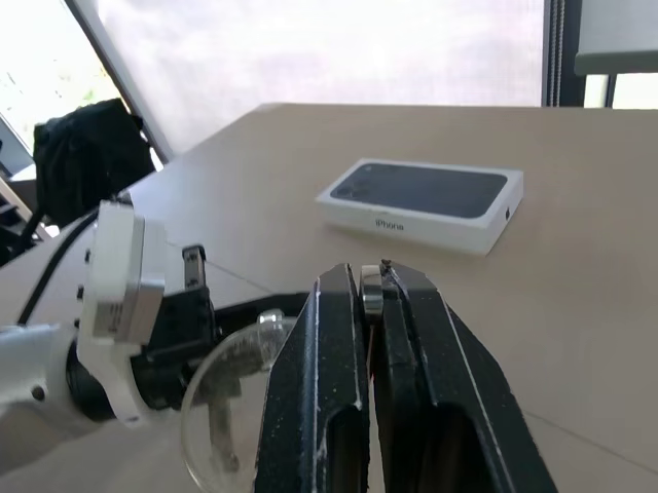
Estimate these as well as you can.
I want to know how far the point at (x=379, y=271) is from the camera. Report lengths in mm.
85
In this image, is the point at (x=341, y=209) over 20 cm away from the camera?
Yep
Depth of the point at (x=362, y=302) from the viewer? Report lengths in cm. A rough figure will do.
8
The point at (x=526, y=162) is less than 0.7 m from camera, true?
Yep
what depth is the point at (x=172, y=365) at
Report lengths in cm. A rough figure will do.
19
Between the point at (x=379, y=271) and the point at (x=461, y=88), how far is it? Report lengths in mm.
738
